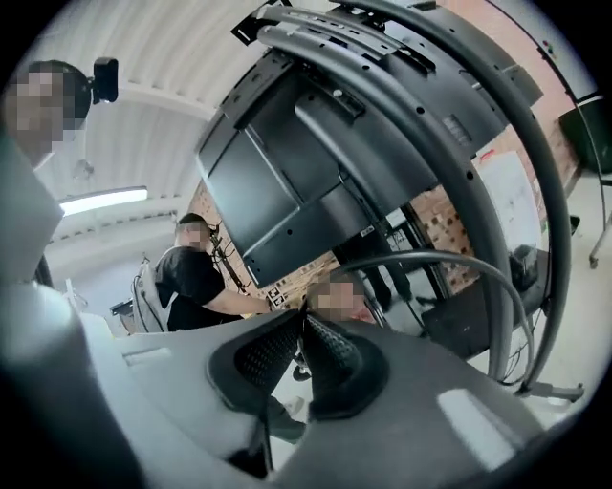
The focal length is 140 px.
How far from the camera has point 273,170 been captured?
0.32 metres

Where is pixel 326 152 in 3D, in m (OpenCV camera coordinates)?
(0.046, -0.184, 0.269)

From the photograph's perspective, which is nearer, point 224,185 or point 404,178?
point 404,178

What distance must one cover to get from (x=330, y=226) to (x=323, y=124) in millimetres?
205

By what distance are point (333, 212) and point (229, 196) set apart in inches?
13.05

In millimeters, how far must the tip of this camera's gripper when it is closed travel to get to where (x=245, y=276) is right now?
1518

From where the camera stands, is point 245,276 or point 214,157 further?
point 245,276

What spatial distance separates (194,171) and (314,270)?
195.0 cm

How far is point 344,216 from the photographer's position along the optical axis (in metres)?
0.26

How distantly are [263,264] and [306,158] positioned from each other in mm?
275

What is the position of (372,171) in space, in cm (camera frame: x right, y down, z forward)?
(11.7, -12.0, 22.0)

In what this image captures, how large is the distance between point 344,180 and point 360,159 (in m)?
0.05

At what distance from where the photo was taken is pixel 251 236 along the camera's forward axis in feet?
1.28

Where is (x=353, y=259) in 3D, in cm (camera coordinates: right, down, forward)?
(20.4, 7.6, 57.7)

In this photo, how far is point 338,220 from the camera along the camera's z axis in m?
0.27

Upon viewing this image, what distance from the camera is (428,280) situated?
0.46m

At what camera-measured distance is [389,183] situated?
21.2 cm

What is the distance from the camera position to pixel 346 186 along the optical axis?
0.846ft

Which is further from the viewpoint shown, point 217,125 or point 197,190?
point 197,190

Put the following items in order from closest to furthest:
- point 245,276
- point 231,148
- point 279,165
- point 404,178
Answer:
1. point 404,178
2. point 279,165
3. point 231,148
4. point 245,276

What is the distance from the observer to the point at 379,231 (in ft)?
1.68

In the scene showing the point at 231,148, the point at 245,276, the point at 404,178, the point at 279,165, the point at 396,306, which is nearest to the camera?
the point at 404,178

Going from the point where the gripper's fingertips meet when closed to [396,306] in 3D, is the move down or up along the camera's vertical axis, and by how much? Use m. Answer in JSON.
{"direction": "down", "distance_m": 0.230}

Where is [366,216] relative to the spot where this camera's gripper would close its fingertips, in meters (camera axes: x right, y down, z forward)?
(0.122, -0.099, 0.145)

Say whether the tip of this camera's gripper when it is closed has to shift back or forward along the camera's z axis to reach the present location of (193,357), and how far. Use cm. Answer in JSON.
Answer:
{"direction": "back", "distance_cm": 6.7}

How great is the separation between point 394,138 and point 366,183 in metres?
0.10

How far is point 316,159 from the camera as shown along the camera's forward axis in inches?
10.98
